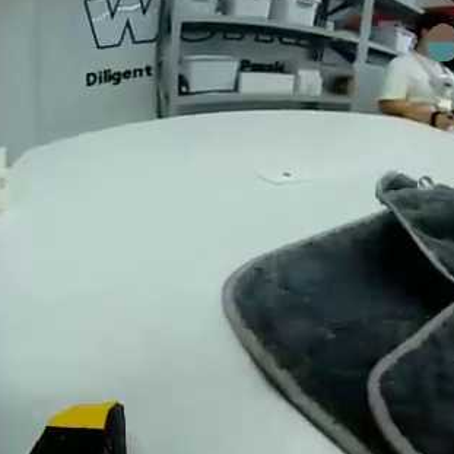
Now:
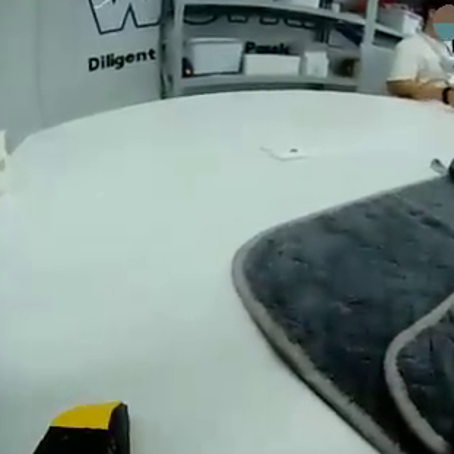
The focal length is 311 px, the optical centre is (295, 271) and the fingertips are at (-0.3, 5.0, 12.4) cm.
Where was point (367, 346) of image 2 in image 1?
[352, 369]
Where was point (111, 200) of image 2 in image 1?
[108, 222]
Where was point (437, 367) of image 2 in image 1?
[418, 389]
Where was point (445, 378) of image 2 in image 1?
[426, 399]
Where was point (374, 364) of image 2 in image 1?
[358, 386]
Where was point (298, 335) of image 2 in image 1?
[286, 360]
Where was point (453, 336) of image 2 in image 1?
[435, 358]
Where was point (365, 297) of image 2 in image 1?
[349, 322]
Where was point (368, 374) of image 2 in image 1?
[352, 396]
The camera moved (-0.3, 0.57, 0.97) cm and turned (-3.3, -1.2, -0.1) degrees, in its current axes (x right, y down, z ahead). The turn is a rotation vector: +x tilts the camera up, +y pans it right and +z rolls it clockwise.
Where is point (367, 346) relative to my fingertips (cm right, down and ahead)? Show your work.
In image 1: (352, 369)
Lens distortion: small
Without the rotation = (352, 369) rotated by (3.3, 1.2, 0.1) degrees = (358, 350)
Shift in x = 358 - 367 = -9 px, too small to triangulate
Estimated depth ≈ 14.6 cm
Right of the camera = (x - centre x) × depth / focal length = (367 - 295) × 14.6 / 311 = 3.4 cm
Down from the camera = (y - centre y) × depth / focal length = (346 - 271) × 14.6 / 311 = 3.5 cm
From the fingertips = (right, down, depth) - fingertips = (3.4, 3.5, 14.6) - (-0.3, 5.0, 12.4) = (3.7, -1.5, 2.2) cm
Between the fingers? no
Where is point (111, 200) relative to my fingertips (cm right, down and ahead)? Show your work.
In image 1: (108, 222)
Lens distortion: too large to triangulate
Estimated depth ≈ 25.2 cm
Right of the camera ≈ -17.4 cm
Down from the camera ≈ -6.7 cm
From the fingertips = (right, down, depth) - fingertips = (-17.4, -6.7, 25.2) - (-0.3, 5.0, 12.4) = (-17.1, -11.7, 12.8) cm
Between the fingers? no
